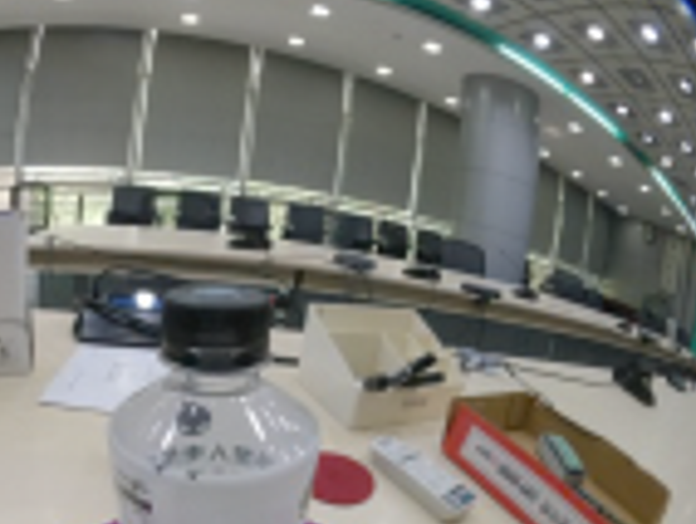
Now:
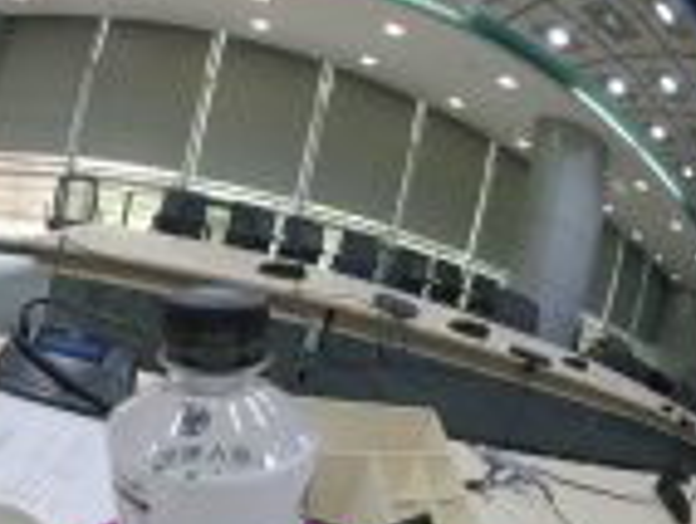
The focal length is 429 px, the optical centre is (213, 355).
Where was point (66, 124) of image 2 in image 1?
[10, 136]
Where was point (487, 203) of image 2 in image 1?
[423, 161]
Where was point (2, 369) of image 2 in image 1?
[86, 327]
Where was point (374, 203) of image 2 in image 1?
[314, 174]
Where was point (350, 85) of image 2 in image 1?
[278, 66]
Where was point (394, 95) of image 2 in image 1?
[322, 70]
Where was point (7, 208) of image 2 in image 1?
out of view
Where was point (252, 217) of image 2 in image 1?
[200, 202]
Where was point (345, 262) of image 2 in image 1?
[295, 231]
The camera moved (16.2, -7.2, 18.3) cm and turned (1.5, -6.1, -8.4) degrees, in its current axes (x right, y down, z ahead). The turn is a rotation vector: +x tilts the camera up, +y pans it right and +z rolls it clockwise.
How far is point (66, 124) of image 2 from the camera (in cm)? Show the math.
Same point in image 1: (10, 136)
Lens distortion: too large to triangulate
Estimated depth ≈ 421.6 cm
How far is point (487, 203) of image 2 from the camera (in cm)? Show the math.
Same point in image 1: (423, 161)
Lens distortion: too large to triangulate
Estimated depth ≈ 444.8 cm
